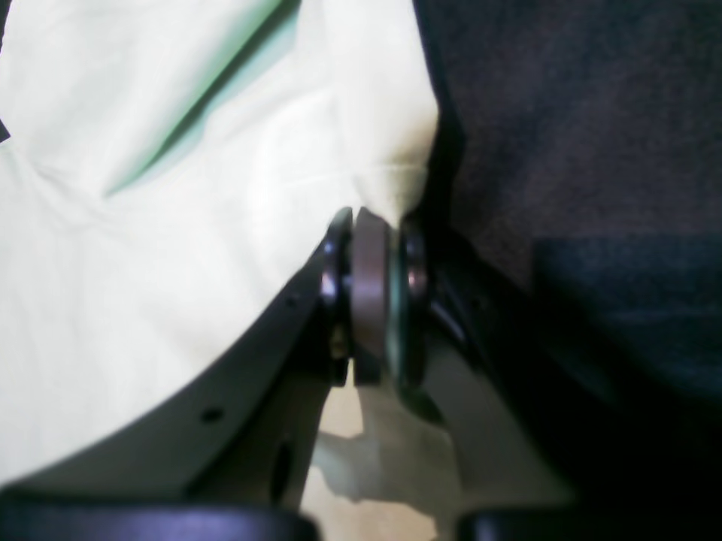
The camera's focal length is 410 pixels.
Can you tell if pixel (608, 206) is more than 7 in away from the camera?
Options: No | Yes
No
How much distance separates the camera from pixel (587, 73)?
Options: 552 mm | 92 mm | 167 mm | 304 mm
92 mm
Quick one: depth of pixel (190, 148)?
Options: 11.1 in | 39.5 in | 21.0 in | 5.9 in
5.9 in
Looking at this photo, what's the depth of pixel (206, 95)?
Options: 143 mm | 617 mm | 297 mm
143 mm
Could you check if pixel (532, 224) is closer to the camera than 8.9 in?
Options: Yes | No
Yes
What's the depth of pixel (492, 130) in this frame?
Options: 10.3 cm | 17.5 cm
10.3 cm
